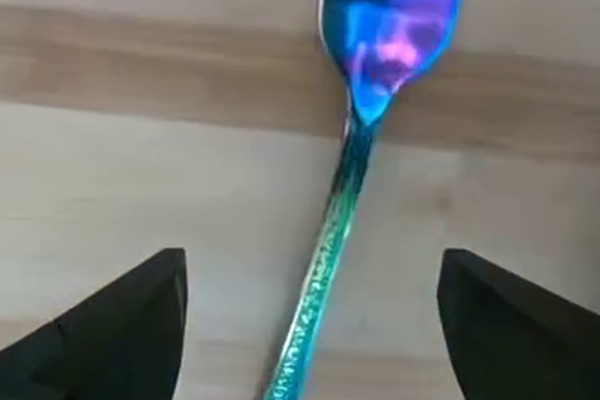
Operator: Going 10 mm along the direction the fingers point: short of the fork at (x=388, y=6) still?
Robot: yes
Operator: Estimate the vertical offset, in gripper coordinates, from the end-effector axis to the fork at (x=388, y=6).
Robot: Move the gripper 47 mm up.
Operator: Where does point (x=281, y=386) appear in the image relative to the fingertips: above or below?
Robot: Point (x=281, y=386) appears below the fingertips in the image.
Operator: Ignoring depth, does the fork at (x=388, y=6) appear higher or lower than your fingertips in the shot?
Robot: The fork at (x=388, y=6) is higher in the shot.
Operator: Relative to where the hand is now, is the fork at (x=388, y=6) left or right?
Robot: Looks like right.
